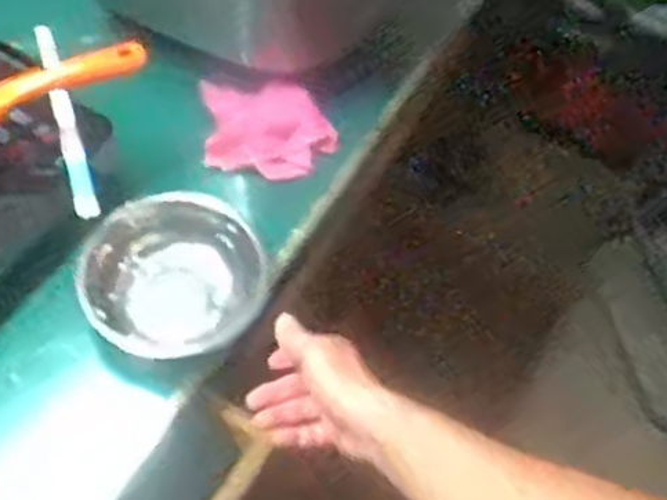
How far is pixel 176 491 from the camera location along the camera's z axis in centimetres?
77.7

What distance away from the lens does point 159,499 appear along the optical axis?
77.4cm

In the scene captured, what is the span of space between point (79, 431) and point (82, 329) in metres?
0.091

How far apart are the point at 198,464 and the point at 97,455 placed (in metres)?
0.092

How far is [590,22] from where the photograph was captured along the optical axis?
1.834 m

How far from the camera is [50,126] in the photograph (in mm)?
798

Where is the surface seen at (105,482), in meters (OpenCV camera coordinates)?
(-0.204, 0.208, 0.750)

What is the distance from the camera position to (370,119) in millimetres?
917

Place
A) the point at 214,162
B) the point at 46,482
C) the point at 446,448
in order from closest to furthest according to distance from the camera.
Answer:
1. the point at 446,448
2. the point at 46,482
3. the point at 214,162

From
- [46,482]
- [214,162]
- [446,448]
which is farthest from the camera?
[214,162]

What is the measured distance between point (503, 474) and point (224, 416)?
0.331 m

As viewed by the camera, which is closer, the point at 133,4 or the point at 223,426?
the point at 223,426

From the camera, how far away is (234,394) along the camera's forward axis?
78.3 centimetres

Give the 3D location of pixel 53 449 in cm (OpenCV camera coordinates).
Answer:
(-24.7, 17.6, 73.8)

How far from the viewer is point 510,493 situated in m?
0.513

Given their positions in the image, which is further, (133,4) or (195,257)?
(133,4)

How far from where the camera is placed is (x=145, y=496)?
0.770 meters

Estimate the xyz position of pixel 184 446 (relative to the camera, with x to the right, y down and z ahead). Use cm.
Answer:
(-13.7, 18.1, 77.5)

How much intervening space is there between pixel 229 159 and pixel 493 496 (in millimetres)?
477

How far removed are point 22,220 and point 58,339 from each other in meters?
0.110

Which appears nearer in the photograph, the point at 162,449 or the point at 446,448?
the point at 446,448

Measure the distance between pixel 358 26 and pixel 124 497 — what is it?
0.525 m

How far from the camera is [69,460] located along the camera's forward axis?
0.742 m
